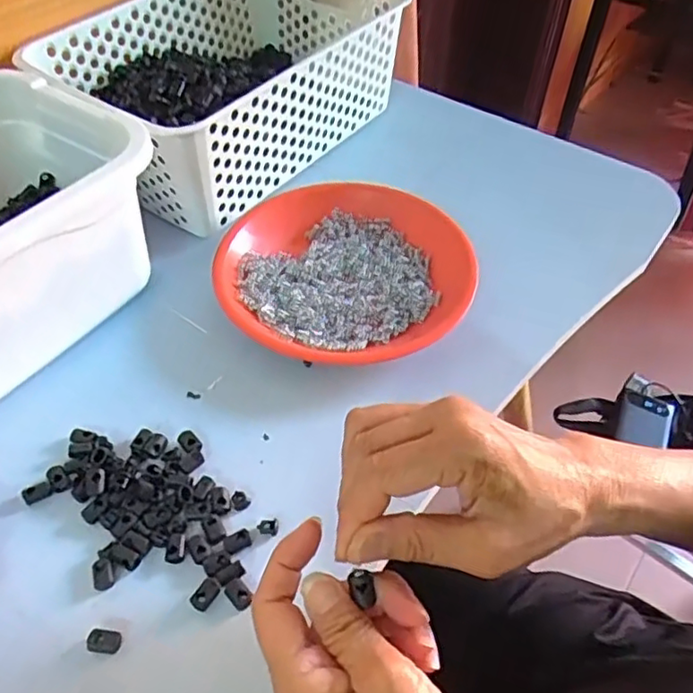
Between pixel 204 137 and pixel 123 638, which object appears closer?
pixel 123 638

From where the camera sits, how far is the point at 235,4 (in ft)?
2.124

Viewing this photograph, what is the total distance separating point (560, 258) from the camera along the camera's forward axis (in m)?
0.698

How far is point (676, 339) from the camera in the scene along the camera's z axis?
1.422 m

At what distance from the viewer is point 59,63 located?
1.753 ft

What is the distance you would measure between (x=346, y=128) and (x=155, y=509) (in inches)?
15.75

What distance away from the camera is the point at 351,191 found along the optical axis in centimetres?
53.2

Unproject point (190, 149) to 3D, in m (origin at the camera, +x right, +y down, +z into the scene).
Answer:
(-0.113, -0.142, 0.452)

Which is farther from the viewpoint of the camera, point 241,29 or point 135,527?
point 241,29

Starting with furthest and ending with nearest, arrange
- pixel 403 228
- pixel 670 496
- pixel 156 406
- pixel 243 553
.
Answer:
pixel 403 228, pixel 156 406, pixel 243 553, pixel 670 496

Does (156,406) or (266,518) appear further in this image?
(156,406)

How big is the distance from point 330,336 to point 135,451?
0.153 metres

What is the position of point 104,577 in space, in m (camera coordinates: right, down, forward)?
(-0.130, 0.124, 0.338)

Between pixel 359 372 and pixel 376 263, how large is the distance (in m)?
0.117

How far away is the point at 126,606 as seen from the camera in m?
0.330

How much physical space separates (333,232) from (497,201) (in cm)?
23.2

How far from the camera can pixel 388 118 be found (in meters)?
0.653

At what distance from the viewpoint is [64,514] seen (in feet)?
1.195

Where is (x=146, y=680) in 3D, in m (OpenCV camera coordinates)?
(-0.098, 0.164, 0.308)

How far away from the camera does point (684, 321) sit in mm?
1420

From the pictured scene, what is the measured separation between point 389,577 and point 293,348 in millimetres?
187

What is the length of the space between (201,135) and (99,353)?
0.172 m

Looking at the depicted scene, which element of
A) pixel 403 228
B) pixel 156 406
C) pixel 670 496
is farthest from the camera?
pixel 403 228
